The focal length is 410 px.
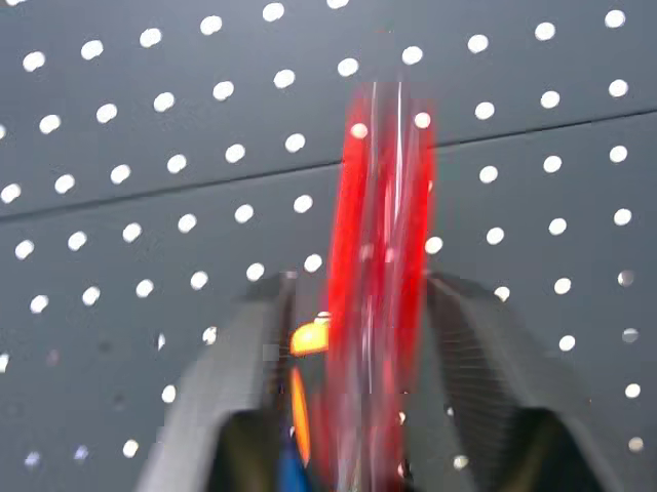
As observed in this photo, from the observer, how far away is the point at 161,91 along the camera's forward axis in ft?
0.534

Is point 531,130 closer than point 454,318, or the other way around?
point 454,318

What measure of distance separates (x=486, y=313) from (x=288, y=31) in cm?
13.8

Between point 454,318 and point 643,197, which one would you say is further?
point 643,197

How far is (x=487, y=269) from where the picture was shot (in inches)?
6.12

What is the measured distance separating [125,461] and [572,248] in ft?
0.655

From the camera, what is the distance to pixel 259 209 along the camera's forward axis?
0.521 ft

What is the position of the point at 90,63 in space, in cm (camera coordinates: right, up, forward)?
(-9.7, 7.6, 16.4)

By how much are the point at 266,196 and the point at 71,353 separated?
0.106 meters

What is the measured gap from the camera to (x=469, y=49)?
15.5 centimetres

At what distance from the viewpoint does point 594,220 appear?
151mm

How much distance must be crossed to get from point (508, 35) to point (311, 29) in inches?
3.00

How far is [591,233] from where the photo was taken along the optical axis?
0.151m

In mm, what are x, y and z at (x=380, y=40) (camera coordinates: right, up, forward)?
(20, 81, 157)

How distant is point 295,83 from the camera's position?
0.524 feet

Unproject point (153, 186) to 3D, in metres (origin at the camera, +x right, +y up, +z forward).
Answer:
(-0.070, 0.025, 0.162)

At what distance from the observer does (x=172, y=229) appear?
0.162 meters

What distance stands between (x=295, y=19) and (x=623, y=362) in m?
0.187

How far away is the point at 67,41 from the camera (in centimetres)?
16.4

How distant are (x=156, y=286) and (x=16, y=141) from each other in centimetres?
8.5
